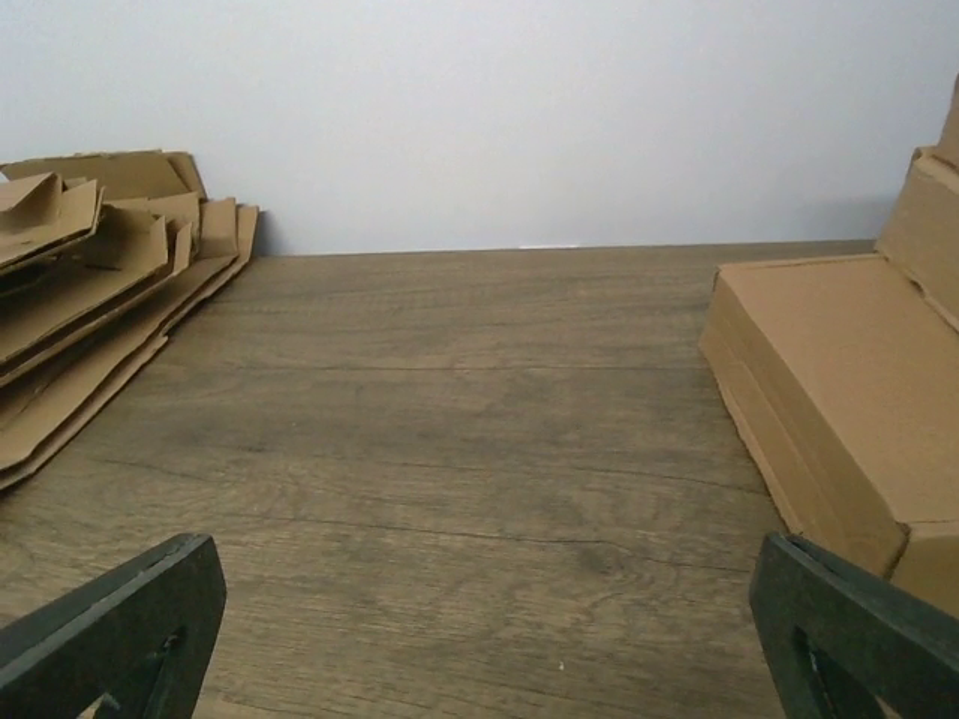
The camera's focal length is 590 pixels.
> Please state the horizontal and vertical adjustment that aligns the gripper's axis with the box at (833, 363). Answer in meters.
It's 0.147 meters to the right and 0.034 meters down in the gripper's frame.
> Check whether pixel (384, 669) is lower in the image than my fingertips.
Yes.
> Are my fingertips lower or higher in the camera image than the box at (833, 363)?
The fingertips are lower in the camera image.
